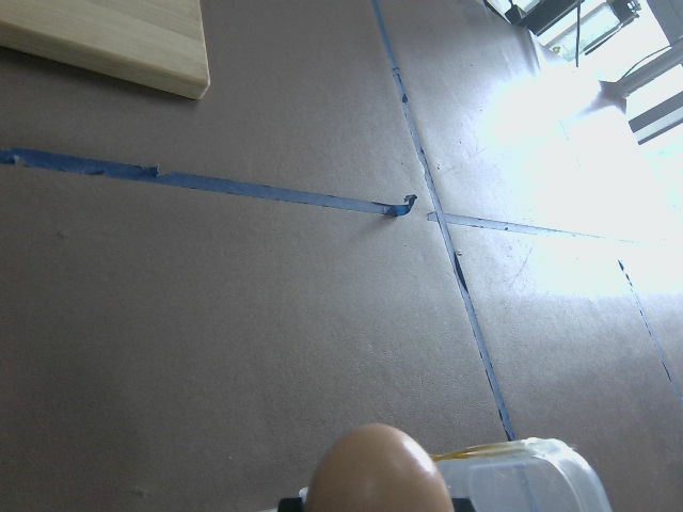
how much further back is the point at x=519, y=257 compared to the point at x=430, y=313
Answer in inches.
5.3 inches
What's the distance to the point at x=322, y=330 from the camera position? Answer in inches.
12.7 inches
What distance separates the point at x=597, y=445 from the camera? Answer in inches.
18.9 inches
